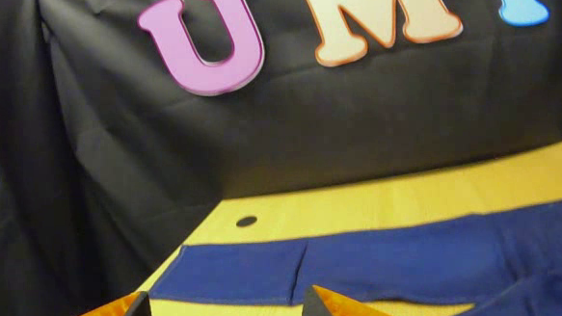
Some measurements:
Prompt: Find the depth of point <200, 110>. In inches, please.
Response: About 28.9 in.

Prompt: From the camera's viewpoint, is point <413, 32> closer in than point <130, 202>?
Response: Yes.

Prompt: Which is the more distant of point <236, 18> and point <276, 208>?
Response: Point <276, 208>.

